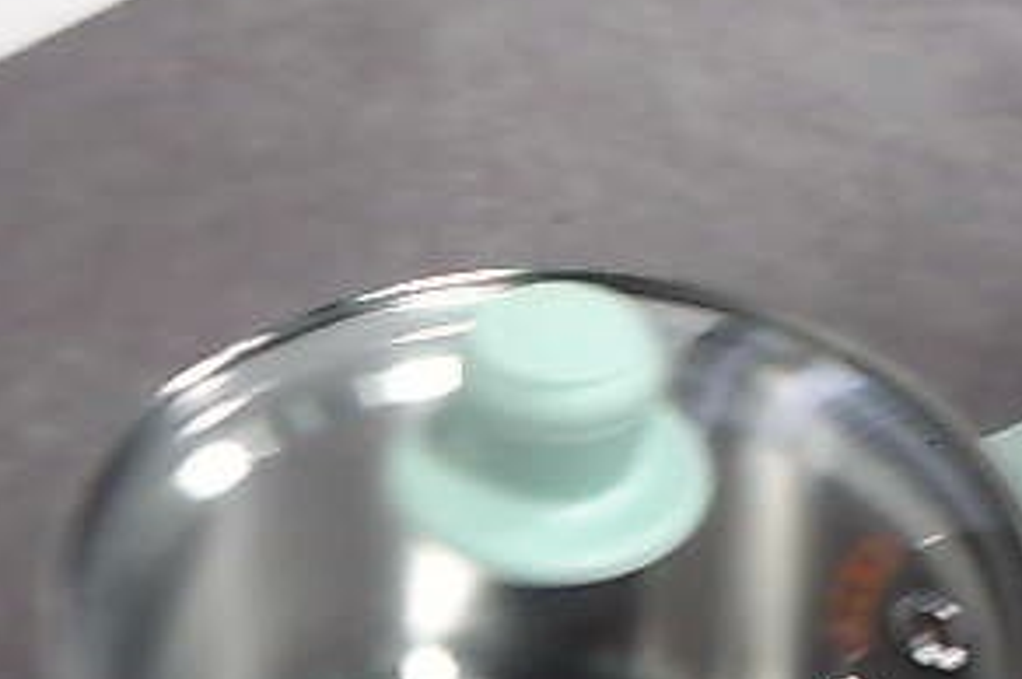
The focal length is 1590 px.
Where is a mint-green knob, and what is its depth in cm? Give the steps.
Location: (554, 474)
Edge pixels: (494, 573), (649, 319)
Span in the image = √((649 - 494)² + (573 - 319)²) = 298 px
Real span ≈ 4.5 cm
Distance = focal length × real span / span in the image = 1590 × 4.5 / 298 = 24.0 cm
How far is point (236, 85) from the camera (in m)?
0.705
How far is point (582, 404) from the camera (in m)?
0.229
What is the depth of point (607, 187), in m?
0.631
